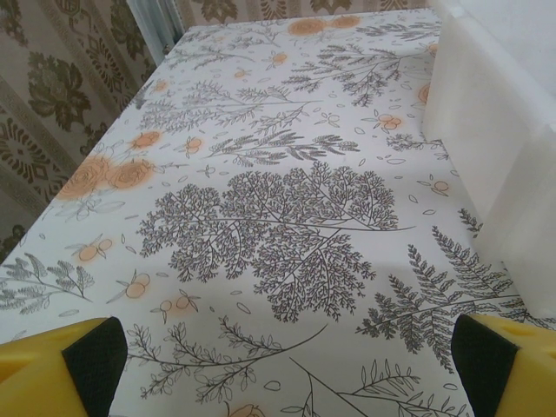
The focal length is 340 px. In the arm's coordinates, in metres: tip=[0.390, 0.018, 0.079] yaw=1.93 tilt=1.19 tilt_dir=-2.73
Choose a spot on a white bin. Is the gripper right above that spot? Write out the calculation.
White bin: pixel (491, 104)
Where the gripper would land: (308, 392)
Offset right in the picture ≈ 0.091 m
Offset up in the picture ≈ 0.091 m
Picture right, in the arm's axes = (cos(yaw), sin(yaw)) = (cos(1.93), sin(1.93)) = (-0.352, 0.936)
Picture up, in the arm's axes = (-sin(yaw), cos(yaw)) = (-0.936, -0.352)
Move = offset right × picture right + offset up × picture up = 0.091 × (-0.352, 0.936) + 0.091 × (-0.936, -0.352) = (-0.117, 0.053) m
Target = tip + move = (0.390, 0.018) + (-0.117, 0.053) = (0.273, 0.071) m
Length of the move = √((-0.117)² + 0.053²) = 0.128 m
Lined up (within 0.02 m)? 0.128 ≥ 0.02, so no
